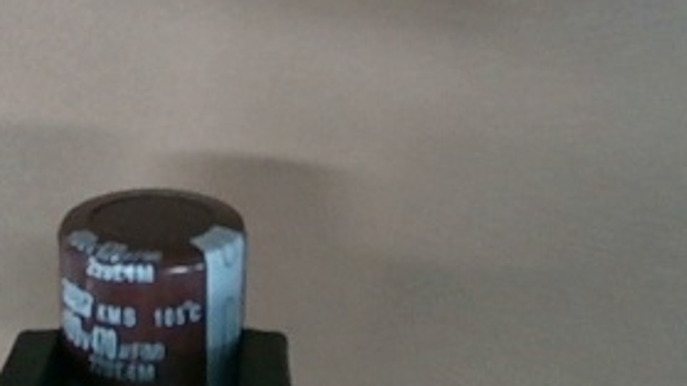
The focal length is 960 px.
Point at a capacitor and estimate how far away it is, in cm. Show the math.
Pixel: (146, 352)
Edge pixels: (67, 357), (237, 357)
Apparent span = 237 - 67 = 170 px
True span: about 2.7 cm
Distance from the camera = focal length * true span / apparent span = 960 * 2.7 / 170 = 15.2 cm
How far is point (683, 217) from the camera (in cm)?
19.4
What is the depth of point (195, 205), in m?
0.16
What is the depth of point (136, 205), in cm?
16.1
